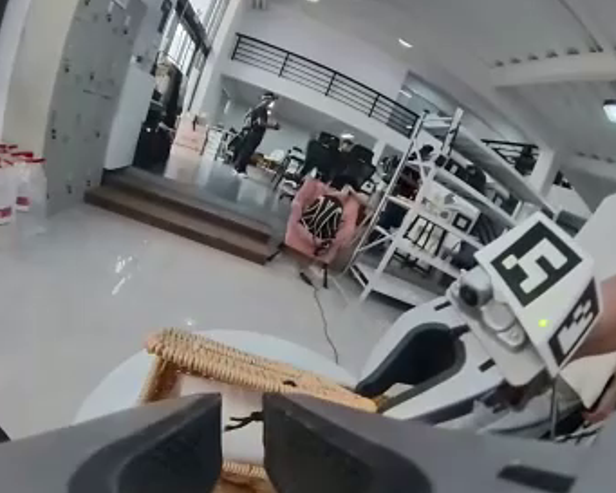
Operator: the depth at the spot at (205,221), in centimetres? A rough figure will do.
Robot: 256 cm
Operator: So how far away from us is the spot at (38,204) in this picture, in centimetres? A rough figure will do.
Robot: 125 cm
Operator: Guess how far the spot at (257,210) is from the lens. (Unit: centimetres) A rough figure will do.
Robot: 331 cm
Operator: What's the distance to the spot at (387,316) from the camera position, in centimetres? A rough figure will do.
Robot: 277 cm
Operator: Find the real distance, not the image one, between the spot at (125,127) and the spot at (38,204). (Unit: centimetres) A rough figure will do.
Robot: 132 cm
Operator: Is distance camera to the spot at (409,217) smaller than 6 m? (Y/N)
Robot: Y
